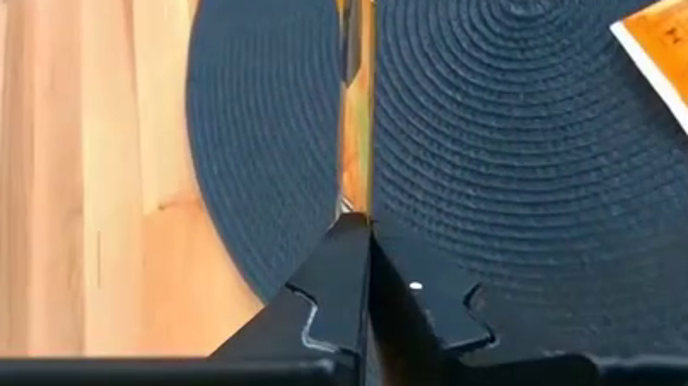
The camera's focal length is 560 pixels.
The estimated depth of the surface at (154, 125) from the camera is 32.4cm.
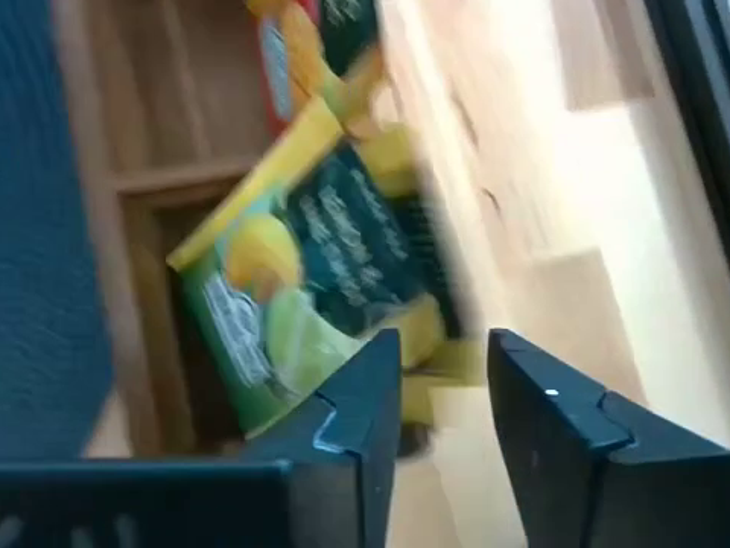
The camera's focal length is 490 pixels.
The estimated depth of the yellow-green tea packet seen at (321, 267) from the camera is 11.9cm.
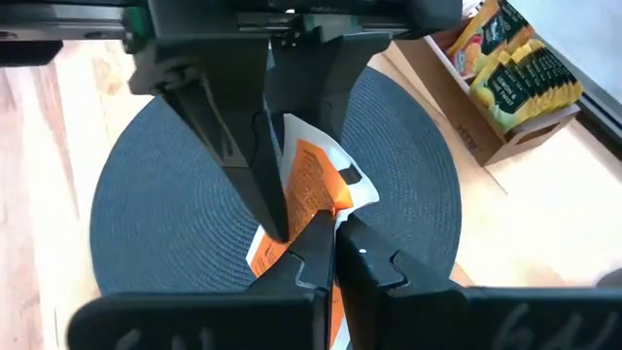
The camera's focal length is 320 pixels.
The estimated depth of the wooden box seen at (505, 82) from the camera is 29.1cm.
